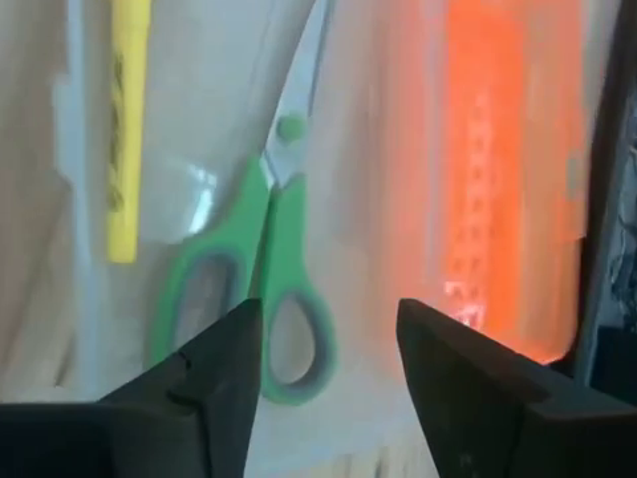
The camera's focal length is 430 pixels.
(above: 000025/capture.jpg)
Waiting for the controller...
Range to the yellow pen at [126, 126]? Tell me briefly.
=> The yellow pen at [126, 126] sits about 137 millimeters away.
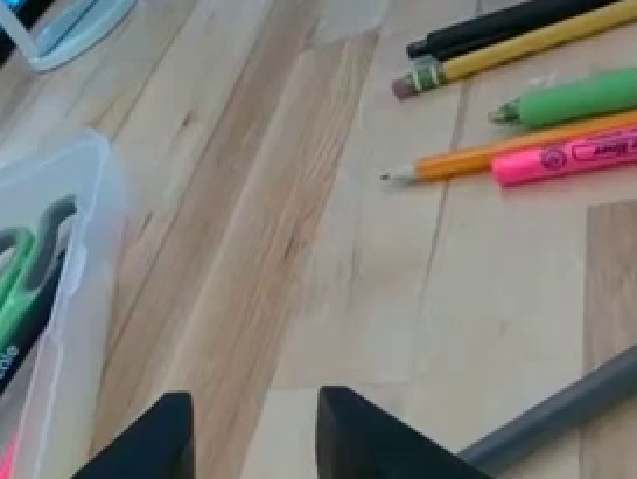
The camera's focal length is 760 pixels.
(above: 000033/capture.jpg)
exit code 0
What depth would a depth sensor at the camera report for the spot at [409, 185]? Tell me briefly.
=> Its depth is about 268 millimeters.
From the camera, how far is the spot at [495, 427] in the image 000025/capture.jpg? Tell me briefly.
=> Somewhere near 67 millimeters.
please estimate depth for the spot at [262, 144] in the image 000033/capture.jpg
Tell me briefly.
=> 337 millimeters or so.
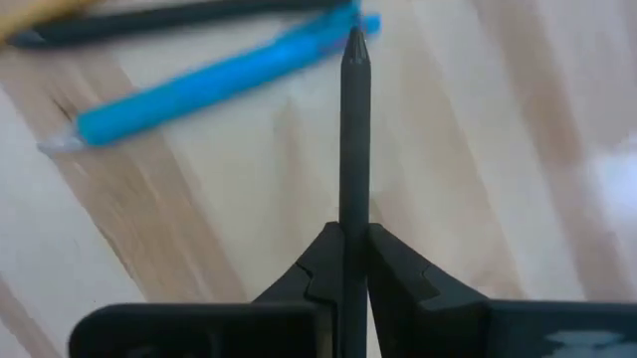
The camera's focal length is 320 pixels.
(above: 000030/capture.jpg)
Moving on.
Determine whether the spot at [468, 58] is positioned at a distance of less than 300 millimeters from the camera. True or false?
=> true
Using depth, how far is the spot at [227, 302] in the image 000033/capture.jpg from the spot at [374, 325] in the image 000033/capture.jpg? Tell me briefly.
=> Roughly 63 millimeters.
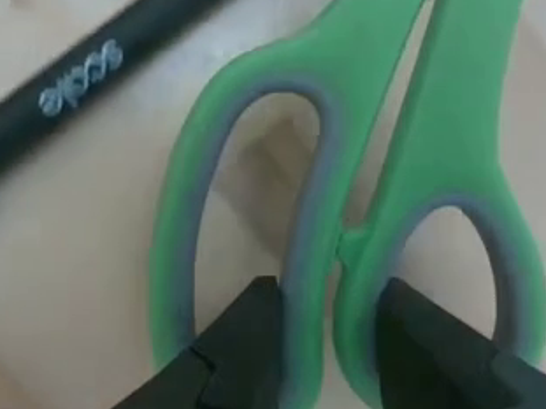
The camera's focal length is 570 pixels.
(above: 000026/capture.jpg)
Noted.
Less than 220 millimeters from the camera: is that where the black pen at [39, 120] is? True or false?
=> true
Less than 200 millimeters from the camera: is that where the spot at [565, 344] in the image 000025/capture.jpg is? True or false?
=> false
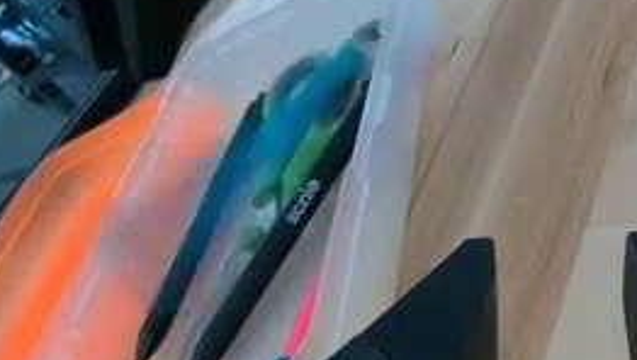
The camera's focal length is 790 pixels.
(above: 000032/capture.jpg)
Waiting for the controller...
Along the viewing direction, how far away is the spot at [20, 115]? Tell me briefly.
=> Estimated at 4117 millimeters.
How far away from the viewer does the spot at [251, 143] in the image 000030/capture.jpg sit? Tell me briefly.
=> Somewhere near 146 millimeters.
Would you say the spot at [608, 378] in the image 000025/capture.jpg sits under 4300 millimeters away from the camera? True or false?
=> true
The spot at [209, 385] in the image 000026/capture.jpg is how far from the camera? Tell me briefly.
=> Looks like 65 millimeters.
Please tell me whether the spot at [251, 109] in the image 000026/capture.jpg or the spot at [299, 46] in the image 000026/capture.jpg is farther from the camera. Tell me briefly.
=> It would be the spot at [251, 109] in the image 000026/capture.jpg.
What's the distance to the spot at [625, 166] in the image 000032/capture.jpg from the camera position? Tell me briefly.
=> It's 217 millimeters away.
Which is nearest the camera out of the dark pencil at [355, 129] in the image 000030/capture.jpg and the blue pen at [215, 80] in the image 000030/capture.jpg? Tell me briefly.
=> The nearer one is the dark pencil.
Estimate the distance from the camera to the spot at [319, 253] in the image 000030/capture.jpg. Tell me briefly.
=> Its depth is about 81 millimeters.
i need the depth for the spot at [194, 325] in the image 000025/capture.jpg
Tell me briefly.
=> 152 millimeters or so.
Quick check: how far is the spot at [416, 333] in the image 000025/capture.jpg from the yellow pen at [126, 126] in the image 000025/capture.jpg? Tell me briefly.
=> Around 109 millimeters.
